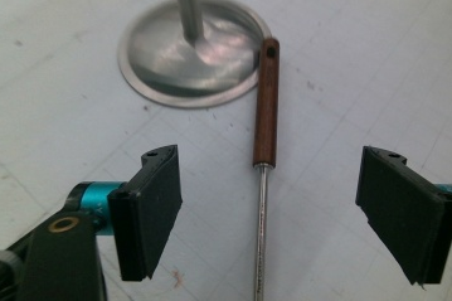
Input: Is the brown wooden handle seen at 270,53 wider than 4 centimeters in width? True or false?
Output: False
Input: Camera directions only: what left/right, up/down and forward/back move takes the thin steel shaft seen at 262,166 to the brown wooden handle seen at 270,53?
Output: Right by 1.0 centimeters, then up by 9.8 centimeters, then forward by 4.1 centimeters
